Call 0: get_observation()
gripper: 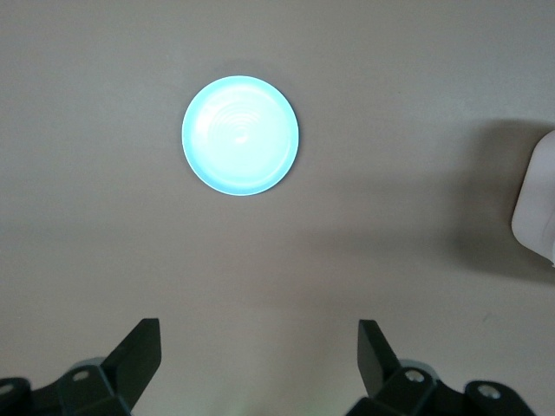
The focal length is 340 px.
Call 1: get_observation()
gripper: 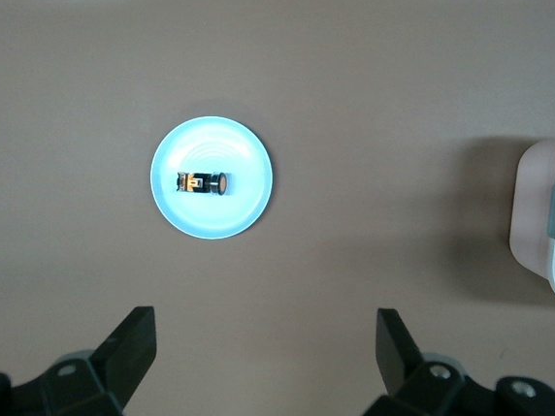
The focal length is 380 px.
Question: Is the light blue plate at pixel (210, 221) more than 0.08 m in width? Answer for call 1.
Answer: Yep

